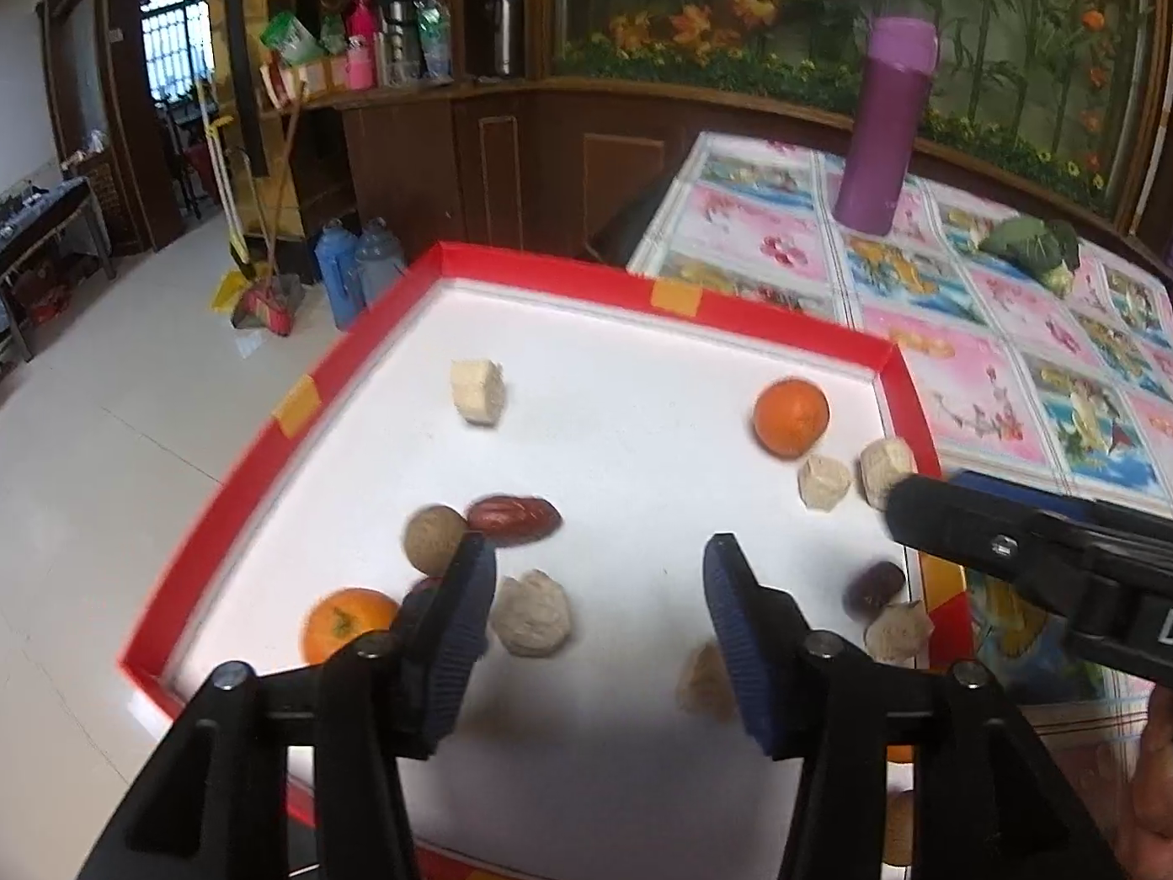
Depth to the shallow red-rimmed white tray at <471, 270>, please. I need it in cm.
27.8 cm
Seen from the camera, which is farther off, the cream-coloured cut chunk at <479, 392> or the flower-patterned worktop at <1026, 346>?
The flower-patterned worktop
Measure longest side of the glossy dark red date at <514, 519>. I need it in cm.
3.3 cm
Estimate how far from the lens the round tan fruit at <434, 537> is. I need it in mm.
150 mm
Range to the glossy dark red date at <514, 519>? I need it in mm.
167 mm
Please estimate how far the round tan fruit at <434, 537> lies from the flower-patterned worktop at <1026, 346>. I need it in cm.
43.3 cm
